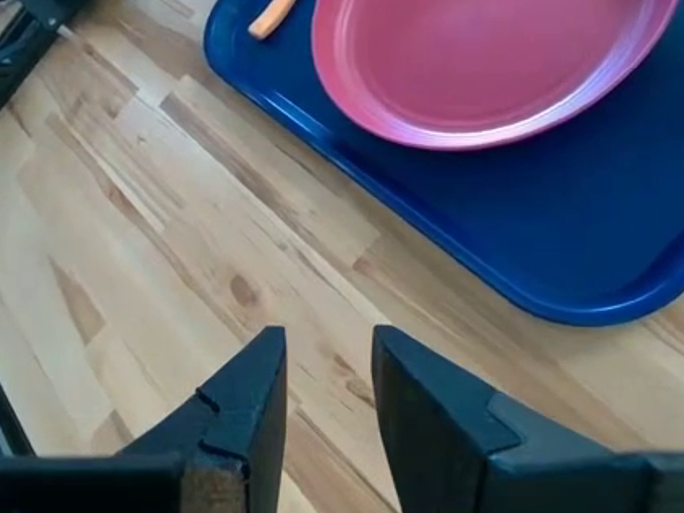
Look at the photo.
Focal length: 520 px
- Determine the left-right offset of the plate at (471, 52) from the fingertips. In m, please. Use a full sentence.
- In the left-right direction, the plate at (471, 52) is displaced from the claw by 0.129 m right.
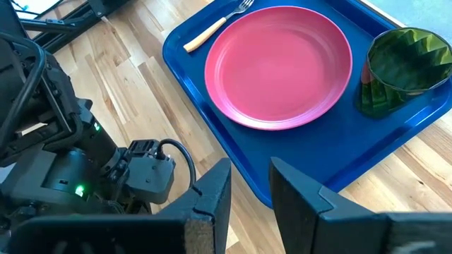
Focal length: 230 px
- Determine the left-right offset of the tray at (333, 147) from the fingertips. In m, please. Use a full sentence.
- In the left-right direction, the tray at (333, 147) is displaced from the claw by 0.153 m right.
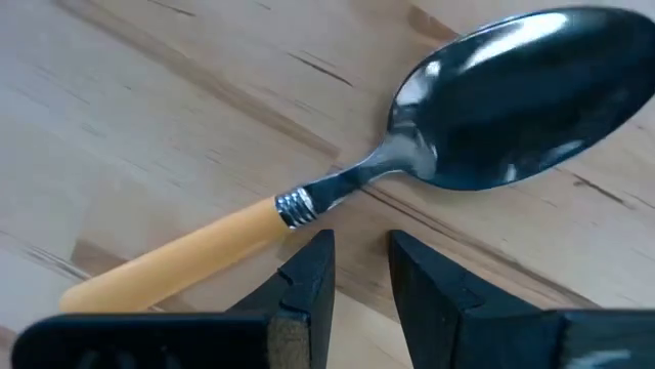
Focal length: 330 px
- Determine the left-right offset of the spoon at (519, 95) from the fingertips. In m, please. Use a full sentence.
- In the left-right direction, the spoon at (519, 95) is displaced from the claw by 0.038 m right.
